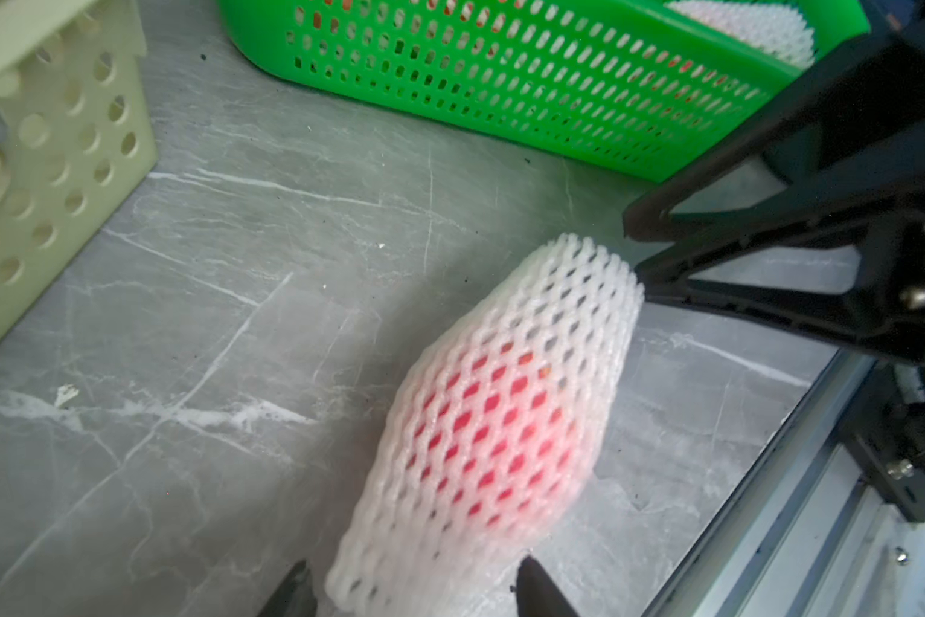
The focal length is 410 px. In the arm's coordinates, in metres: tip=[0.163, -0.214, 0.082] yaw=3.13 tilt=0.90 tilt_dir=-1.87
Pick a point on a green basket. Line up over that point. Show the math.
Green basket: pixel (602, 80)
Where the gripper would land: (391, 571)
Error right in the image ≈ 0.105 m
Error up in the image ≈ 0.212 m
Image right, in the arm's axes = (cos(yaw), sin(yaw)) = (cos(3.13), sin(3.13)) = (-1.000, 0.012)
Image up, in the arm's axes = (-sin(yaw), cos(yaw)) = (-0.012, -1.000)
Move = error right × image right + error up × image up = 0.105 × (-1.000, 0.012) + 0.212 × (-0.012, -1.000) = (-0.108, -0.211) m
Target = tip + move = (0.163, -0.214) + (-0.108, -0.211) = (0.055, -0.425) m
Length of the move = √((-0.108)² + (-0.211)²) = 0.237 m
Lined up already (within 0.02 m)? 0.237 ≥ 0.02, so no
